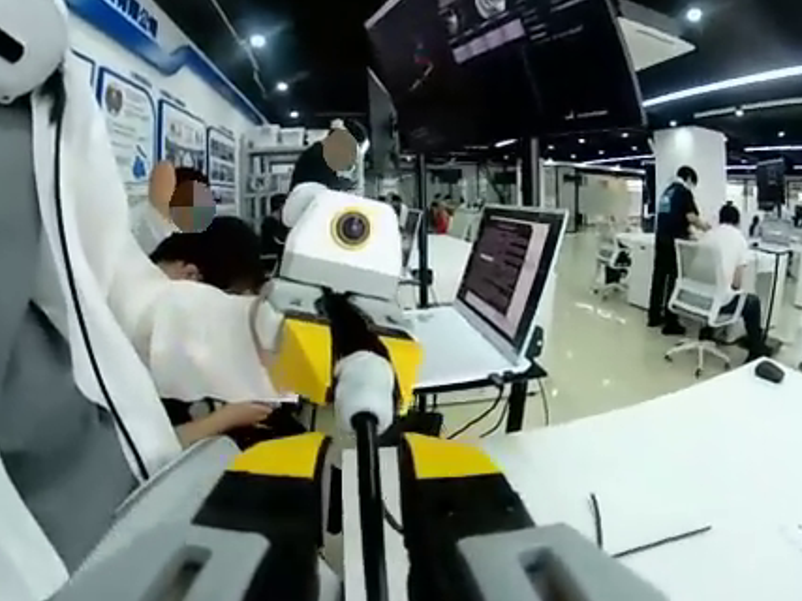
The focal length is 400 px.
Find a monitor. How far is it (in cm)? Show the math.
Location: (513, 254)
Endpoints: (490, 327), (527, 209)
Size in pixels = sqrt((527 - 490)^2 + (327 - 209)^2) = 124 px
Actual size: about 22.0 cm
Depth = focal length * actual size / size in pixels = 400 * 22.0 / 124 = 71.0 cm
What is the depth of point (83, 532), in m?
0.144
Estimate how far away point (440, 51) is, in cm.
66.1
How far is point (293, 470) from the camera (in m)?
0.087
